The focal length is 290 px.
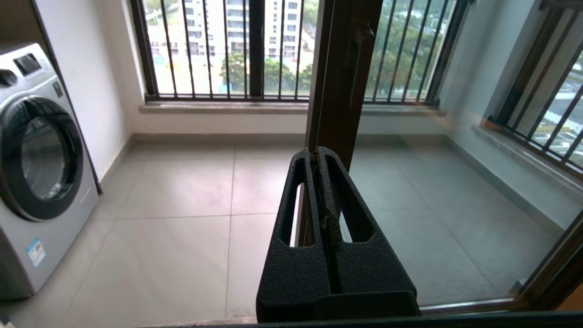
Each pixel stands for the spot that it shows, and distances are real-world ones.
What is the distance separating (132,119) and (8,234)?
4.040ft

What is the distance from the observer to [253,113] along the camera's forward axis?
7.030 ft

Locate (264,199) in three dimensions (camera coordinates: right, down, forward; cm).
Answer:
(-16.1, 19.2, 172.3)

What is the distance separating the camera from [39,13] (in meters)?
1.149

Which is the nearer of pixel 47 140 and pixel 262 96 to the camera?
pixel 47 140

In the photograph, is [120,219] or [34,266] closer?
[34,266]

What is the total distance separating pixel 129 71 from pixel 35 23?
2.208 feet

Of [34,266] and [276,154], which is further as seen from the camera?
[276,154]

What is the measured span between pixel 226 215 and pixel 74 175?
2.355 feet

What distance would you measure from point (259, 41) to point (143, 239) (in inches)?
58.41

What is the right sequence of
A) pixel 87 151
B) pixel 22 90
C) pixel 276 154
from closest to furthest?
pixel 22 90, pixel 87 151, pixel 276 154

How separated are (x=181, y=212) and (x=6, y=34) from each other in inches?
41.69

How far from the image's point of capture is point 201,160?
196.4 cm

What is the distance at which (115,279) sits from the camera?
1246mm

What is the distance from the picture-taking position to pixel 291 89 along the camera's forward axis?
227.9 centimetres

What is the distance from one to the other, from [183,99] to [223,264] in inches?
54.18

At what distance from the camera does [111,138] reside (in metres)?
1.702

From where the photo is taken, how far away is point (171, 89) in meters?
2.183

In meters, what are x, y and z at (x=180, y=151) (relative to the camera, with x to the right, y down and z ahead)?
(-0.778, -0.104, 2.028)

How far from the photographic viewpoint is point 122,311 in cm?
114.0

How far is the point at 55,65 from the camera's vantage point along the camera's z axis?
120.0 cm

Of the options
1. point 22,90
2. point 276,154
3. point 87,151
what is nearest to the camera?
point 22,90

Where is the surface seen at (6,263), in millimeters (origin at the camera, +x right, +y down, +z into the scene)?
(-996, 335, 1007)
